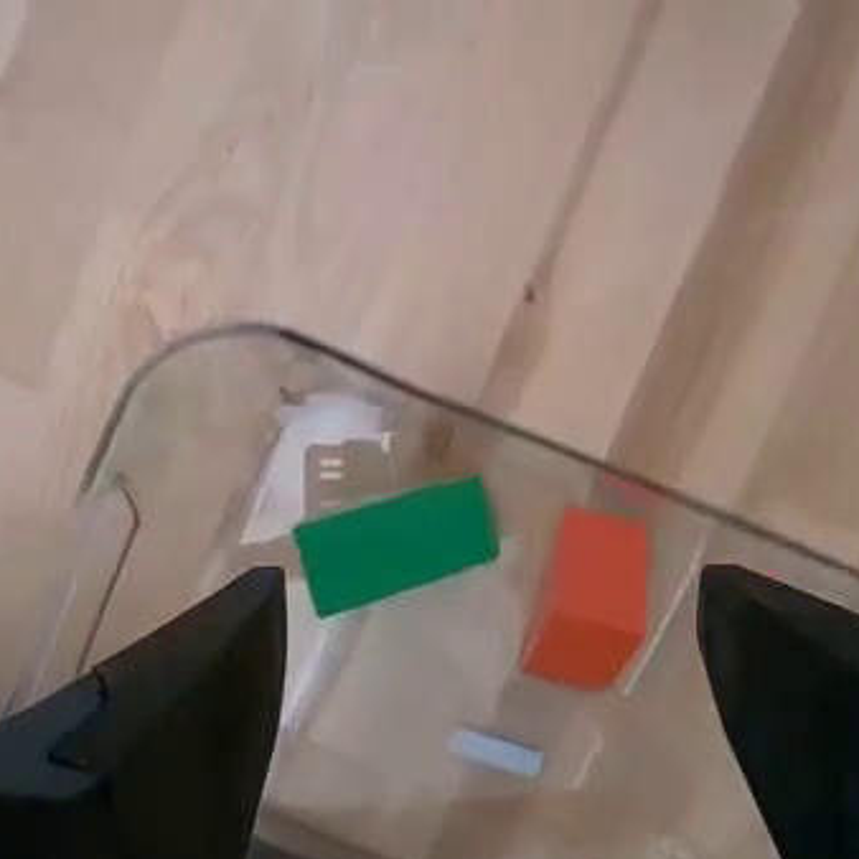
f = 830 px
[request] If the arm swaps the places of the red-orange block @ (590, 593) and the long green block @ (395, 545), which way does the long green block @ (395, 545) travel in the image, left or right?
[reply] right
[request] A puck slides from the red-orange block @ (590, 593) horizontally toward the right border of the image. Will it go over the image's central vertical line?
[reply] no
